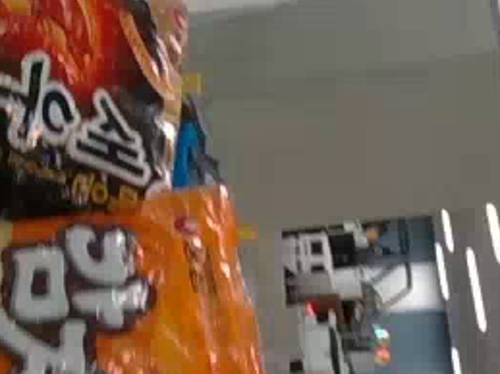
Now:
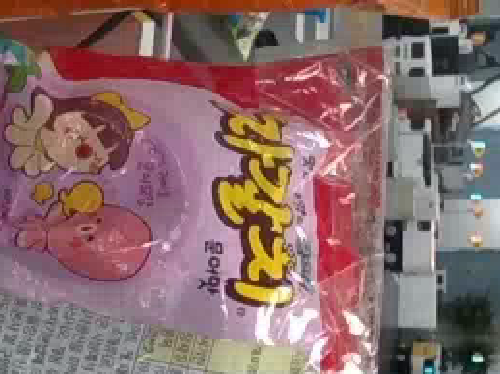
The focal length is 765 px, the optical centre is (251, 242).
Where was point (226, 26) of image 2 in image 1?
hidden
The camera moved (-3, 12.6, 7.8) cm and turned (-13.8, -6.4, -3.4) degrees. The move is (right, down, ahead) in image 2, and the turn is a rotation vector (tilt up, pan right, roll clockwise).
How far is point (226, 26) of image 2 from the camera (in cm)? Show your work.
Same point in image 1: hidden, so can't triangulate
Estimated depth ≈ 120.8 cm
